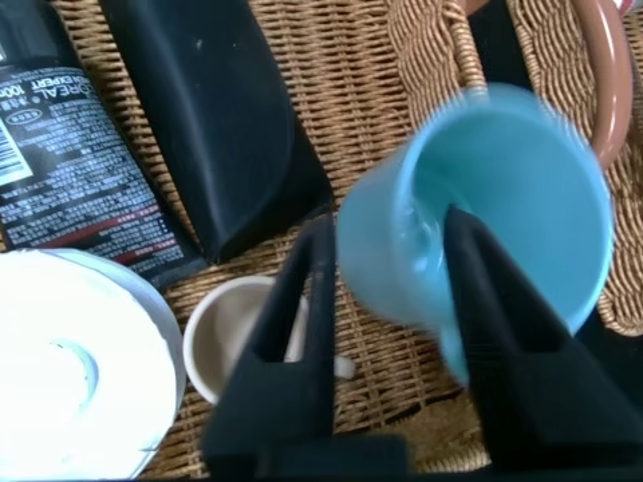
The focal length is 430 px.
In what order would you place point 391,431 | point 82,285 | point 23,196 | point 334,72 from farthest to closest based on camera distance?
1. point 334,72
2. point 391,431
3. point 23,196
4. point 82,285

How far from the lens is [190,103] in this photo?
7.57 inches

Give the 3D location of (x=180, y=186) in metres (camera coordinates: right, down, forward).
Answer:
(-0.063, -0.025, 0.201)

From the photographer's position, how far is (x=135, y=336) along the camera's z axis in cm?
16.9

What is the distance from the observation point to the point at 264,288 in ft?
0.62

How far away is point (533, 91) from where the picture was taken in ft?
0.93

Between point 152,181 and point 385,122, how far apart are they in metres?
0.13

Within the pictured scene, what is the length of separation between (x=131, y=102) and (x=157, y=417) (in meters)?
0.15

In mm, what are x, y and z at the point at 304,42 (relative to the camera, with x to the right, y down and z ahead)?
(-9, -116, 253)

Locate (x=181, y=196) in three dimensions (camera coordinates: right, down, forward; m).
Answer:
(-0.063, -0.020, 0.202)

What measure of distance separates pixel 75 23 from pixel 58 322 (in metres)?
0.15

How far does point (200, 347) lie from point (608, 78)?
0.601 ft

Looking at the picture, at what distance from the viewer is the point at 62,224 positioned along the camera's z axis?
7.43 inches

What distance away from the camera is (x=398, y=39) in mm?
252

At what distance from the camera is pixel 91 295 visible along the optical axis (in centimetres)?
16.4

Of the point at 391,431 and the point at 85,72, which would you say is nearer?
the point at 85,72

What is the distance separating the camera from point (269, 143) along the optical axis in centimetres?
20.1

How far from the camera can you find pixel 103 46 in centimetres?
22.2

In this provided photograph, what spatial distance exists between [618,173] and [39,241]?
0.964 feet

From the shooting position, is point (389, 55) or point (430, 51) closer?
point (430, 51)

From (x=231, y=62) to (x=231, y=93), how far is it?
0.59 inches

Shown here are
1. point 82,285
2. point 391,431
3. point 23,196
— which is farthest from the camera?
point 391,431

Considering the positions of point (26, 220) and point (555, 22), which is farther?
point (555, 22)
